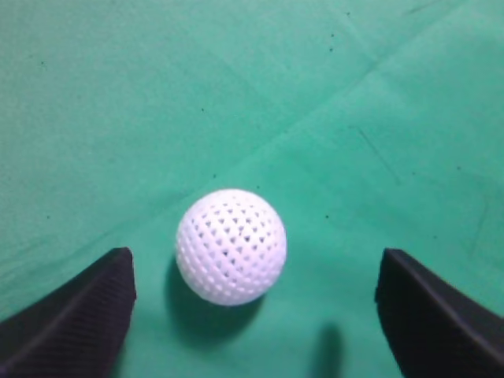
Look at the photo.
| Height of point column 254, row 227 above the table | 35 mm |
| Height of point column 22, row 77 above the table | 0 mm |
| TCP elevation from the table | 39 mm |
